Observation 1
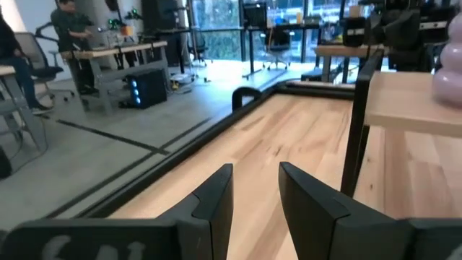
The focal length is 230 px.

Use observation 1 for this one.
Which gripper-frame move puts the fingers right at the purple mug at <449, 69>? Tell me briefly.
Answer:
Roughly 18.3 cm right, 3.8 cm up and 11.8 cm forward.
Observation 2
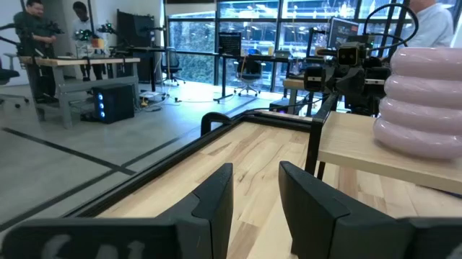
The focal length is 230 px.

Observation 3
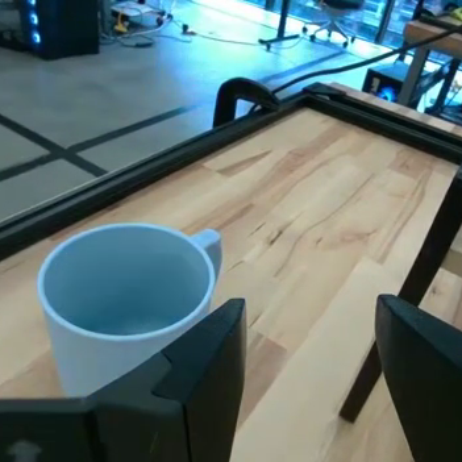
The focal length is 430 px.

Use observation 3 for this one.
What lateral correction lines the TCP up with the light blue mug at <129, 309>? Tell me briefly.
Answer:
It comes to 10.3 cm left.
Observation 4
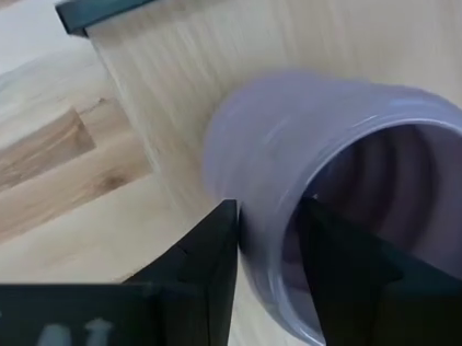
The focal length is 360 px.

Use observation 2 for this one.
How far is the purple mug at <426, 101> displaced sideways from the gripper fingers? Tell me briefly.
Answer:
17.0 cm right or so.
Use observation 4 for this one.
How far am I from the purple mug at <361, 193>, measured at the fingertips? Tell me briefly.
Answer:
It's 6.6 cm.
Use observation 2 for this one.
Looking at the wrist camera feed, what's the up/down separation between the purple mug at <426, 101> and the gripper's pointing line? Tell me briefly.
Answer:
0.9 cm up in the wrist view.
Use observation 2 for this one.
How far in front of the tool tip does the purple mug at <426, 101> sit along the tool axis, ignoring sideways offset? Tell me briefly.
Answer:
I'd say 11.8 cm.
